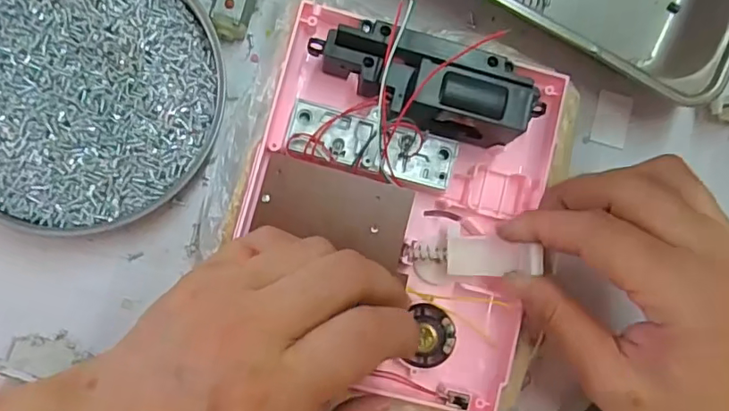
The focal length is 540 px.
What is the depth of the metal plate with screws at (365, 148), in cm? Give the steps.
Endpoints: (291, 117), (453, 161)
True size ~ 7.6 cm
Apparent size = sqrt((453 - 291)**2 + (161 - 117)**2) = 168 px
Distance = focal length * true size / apparent size = 540 * 7.6 / 168 = 24.4 cm
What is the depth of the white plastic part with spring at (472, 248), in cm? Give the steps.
Endpoints: (409, 242), (543, 273)
True size ~ 6.1 cm
Apparent size = sqrt((543 - 409)**2 + (273 - 242)**2) = 138 px
Distance = focal length * true size / apparent size = 540 * 6.1 / 138 = 23.9 cm
